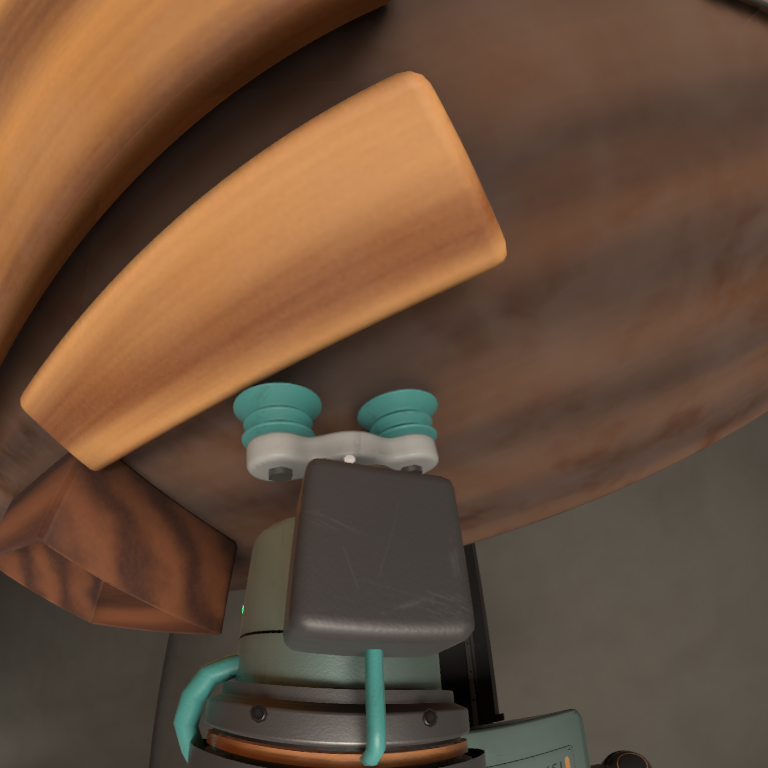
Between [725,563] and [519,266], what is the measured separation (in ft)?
5.689

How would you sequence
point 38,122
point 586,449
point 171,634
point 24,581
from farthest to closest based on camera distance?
1. point 171,634
2. point 24,581
3. point 586,449
4. point 38,122

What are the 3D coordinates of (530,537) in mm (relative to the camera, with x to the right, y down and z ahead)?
(664, 696, 1578)

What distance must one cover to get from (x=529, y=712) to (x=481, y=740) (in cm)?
111.7

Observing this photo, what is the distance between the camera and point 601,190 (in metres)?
0.103

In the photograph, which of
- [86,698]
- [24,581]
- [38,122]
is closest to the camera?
[38,122]

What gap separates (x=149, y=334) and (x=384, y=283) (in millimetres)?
78

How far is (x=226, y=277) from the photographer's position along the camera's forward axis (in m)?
0.100

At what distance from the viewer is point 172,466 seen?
0.190m

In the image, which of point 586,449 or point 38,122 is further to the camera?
point 586,449

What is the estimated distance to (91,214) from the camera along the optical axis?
3.30 inches

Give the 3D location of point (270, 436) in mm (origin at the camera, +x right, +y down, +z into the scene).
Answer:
(-36, 17, 120)

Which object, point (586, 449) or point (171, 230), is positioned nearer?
point (171, 230)

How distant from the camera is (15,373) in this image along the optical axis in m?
0.145

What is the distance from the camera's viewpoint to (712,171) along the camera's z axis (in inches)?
3.61

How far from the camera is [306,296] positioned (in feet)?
0.344

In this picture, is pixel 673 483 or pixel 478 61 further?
pixel 673 483

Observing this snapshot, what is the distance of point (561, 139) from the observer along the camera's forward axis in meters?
0.094

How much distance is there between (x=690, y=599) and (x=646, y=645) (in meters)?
0.247

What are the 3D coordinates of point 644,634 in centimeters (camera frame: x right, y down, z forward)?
(98.5, 94.7, 101.5)

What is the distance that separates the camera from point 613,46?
7.1 cm

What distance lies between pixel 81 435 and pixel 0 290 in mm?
82

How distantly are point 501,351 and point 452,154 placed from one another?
8.3 centimetres
